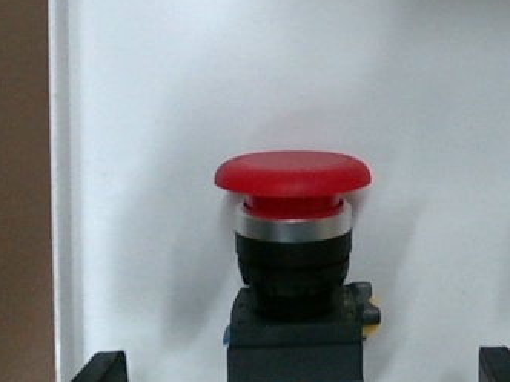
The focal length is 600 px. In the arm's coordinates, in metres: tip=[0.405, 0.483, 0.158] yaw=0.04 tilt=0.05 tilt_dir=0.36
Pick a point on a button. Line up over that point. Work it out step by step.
Button: at (289, 278)
Where the gripper would land: (303, 359)
Gap right in the picture: about -0.003 m
Gap up in the picture: about 0.030 m
Picture right, in the arm's axes = (cos(yaw), sin(yaw)) = (cos(0.04), sin(0.04)) = (0.999, 0.040)
Picture up, in the arm's axes = (-sin(yaw), cos(yaw)) = (-0.040, 0.999)
Move = gap right * picture right + gap up * picture up = -0.003 * (0.999, 0.040) + 0.030 * (-0.040, 0.999) = (-0.004, 0.030) m
New position = tip + move = (0.405, 0.483) + (-0.004, 0.030) = (0.401, 0.513) m
Distance to move = sqrt((-0.004)^2 + 0.030^2) = 0.030 m
Lined up before the move (within 0.02 m)? 0.030 >= 0.02, so no
